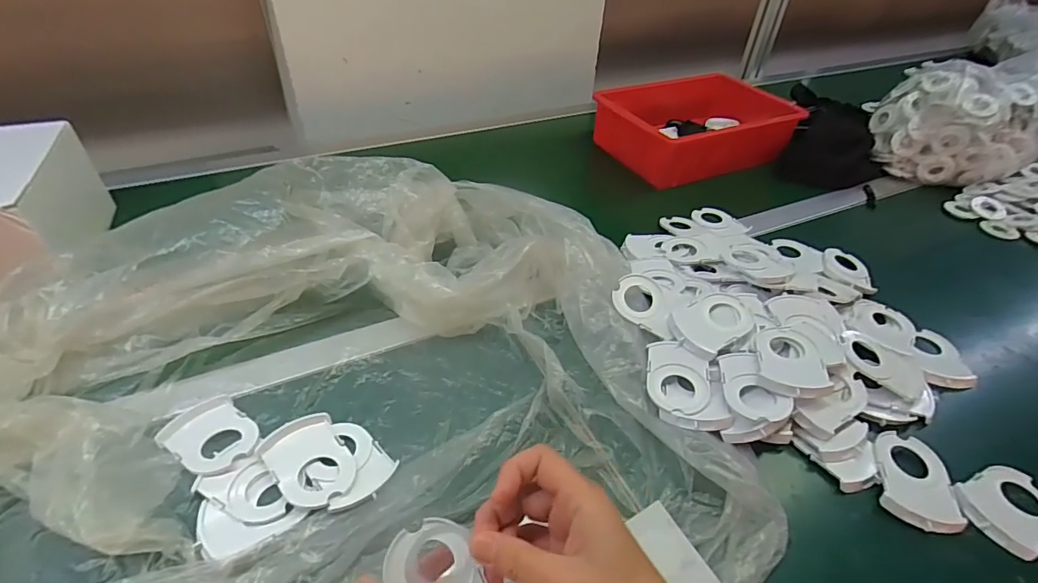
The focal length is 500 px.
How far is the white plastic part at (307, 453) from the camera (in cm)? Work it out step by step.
Opposite edges: (279, 428), (326, 504)
Actual span ≈ 7.0 cm
Apparent span = √((326 − 279)² + (504 − 428)²) = 89 px
Depth = focal length × actual span ÷ apparent span = 500 × 7.0 ÷ 89 = 39.3 cm
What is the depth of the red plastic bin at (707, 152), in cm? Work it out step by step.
Opposite edges: (596, 145), (808, 112)
Actual span ≈ 34.7 cm
Apparent span = √((808 − 596)² + (145 − 112)²) = 215 px
Depth = focal length × actual span ÷ apparent span = 500 × 34.7 ÷ 215 = 80.7 cm
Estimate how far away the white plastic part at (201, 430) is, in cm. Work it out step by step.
Opposite edges: (236, 408), (181, 463)
Actual span ≈ 6.3 cm
Apparent span = √((236 − 181)² + (463 − 408)²) = 78 px
Depth = focal length × actual span ÷ apparent span = 500 × 6.3 ÷ 78 = 40.4 cm
